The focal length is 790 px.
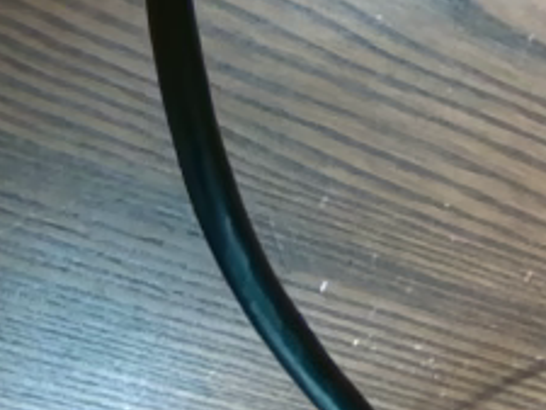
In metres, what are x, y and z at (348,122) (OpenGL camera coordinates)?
(0.017, 0.018, -0.181)

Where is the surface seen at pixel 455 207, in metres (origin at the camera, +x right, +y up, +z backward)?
(0.044, -0.001, -0.192)

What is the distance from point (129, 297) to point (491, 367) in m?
0.10

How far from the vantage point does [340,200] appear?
188mm

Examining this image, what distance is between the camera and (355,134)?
18.2cm

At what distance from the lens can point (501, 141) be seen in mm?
186

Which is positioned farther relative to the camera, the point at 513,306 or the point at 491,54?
the point at 513,306

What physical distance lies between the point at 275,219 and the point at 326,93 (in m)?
0.03

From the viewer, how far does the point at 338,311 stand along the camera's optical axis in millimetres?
200

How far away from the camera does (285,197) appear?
0.612ft

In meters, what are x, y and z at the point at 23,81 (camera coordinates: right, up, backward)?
(-0.052, 0.025, -0.171)

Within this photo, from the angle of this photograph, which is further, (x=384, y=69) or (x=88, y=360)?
(x=88, y=360)

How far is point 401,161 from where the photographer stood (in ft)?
0.61

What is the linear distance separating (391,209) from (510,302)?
44 millimetres

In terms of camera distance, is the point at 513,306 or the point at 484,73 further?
the point at 513,306

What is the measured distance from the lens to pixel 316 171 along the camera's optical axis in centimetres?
18.4

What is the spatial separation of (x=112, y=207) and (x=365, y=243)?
0.06 m

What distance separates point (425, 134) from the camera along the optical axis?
183mm

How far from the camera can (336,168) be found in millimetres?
185

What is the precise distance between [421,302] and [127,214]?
0.253 feet

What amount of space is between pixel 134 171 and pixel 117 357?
0.167 feet
